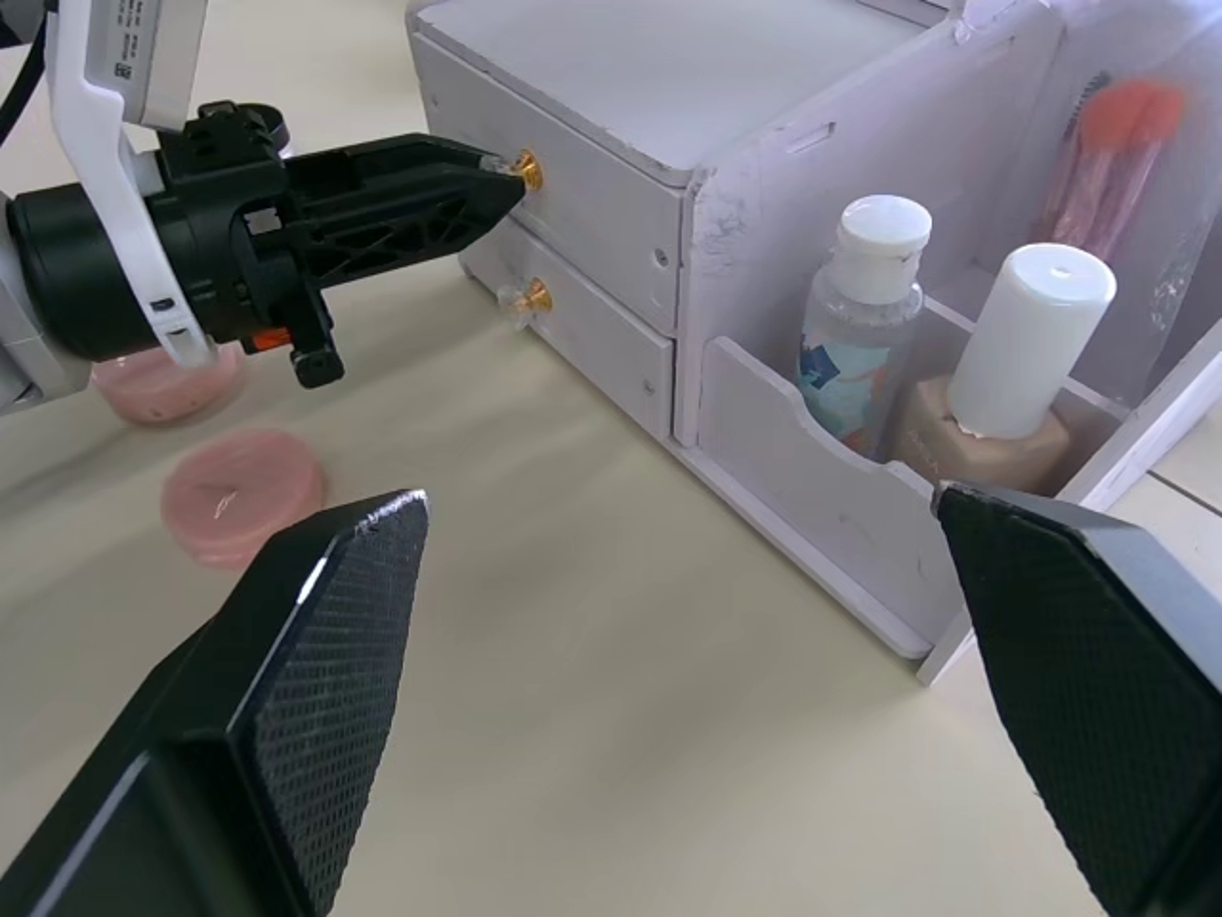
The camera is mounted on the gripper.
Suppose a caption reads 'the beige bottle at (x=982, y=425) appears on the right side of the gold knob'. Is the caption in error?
no

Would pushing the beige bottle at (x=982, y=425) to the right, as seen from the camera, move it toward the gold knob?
no

